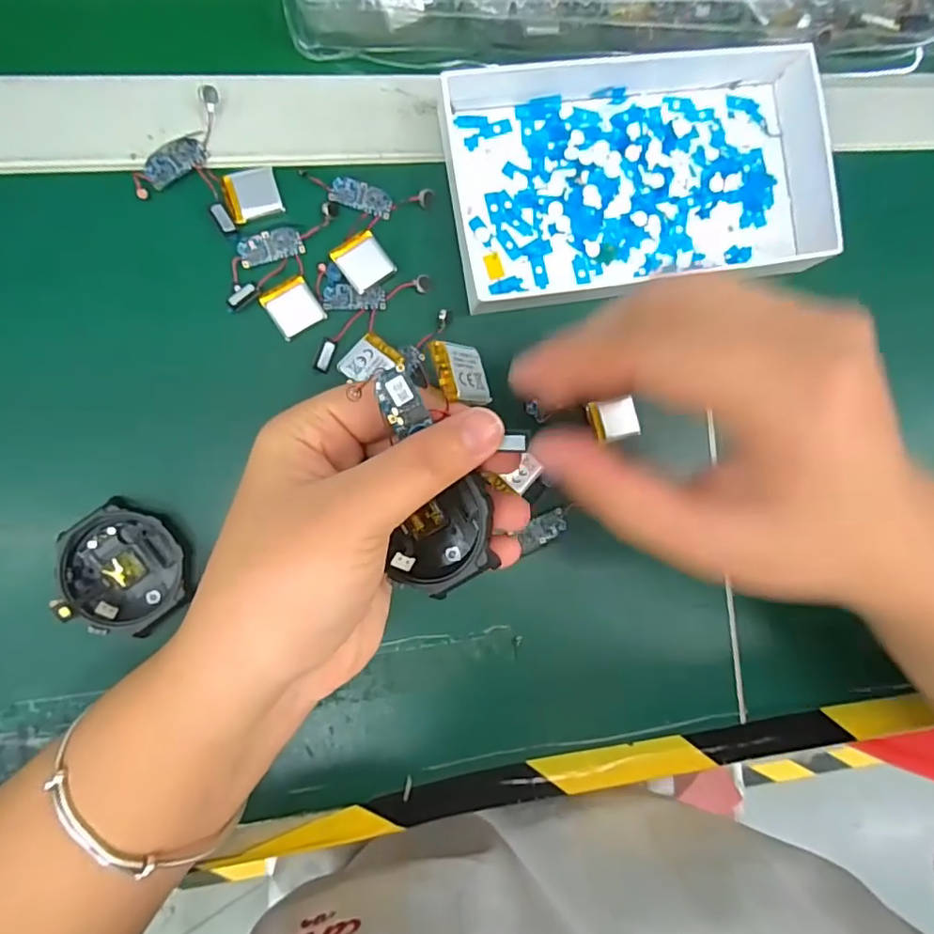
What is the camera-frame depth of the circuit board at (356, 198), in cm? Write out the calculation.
Opposite edges: (330, 185), (393, 208)
Real span across the view: about 3.1 cm
Span in pixels = sqrt((393 - 330)^2 + (208 - 185)^2) = 67 px
Focal length: about 560 px
Distance = focal length * real span / span in pixels = 560 * 3.1 / 67 = 25.9 cm
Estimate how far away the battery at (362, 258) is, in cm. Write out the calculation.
Opposite edges: (346, 240), (377, 284)
Real span across the view: about 2.4 cm
Span in pixels = sqrt((377 - 346)^2 + (284 - 240)^2) = 54 px
Distance = focal length * real span / span in pixels = 560 * 2.4 / 54 = 24.9 cm
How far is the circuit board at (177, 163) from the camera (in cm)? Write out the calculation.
Opposite edges: (142, 180), (204, 143)
Real span across the view: about 3.1 cm
Span in pixels = sqrt((204 - 142)^2 + (180 - 143)^2) = 72 px
Distance = focal length * real span / span in pixels = 560 * 3.1 / 72 = 24.1 cm
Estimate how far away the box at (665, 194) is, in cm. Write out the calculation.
Opposite edges: (450, 194), (831, 145)
Real span across the view: about 17.8 cm
Span in pixels = sqrt((831 - 450)^2 + (194 - 145)^2) = 384 px
Distance = focal length * real span / span in pixels = 560 * 17.8 / 384 = 26.0 cm
